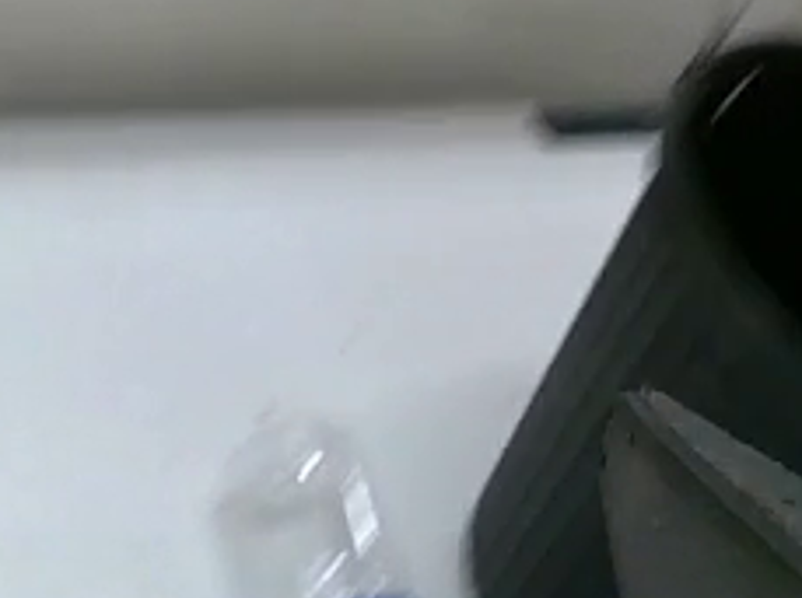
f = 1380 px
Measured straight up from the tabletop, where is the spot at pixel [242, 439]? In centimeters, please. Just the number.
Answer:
0
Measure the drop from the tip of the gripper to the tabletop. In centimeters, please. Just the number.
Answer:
43
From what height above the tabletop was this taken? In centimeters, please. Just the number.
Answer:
55
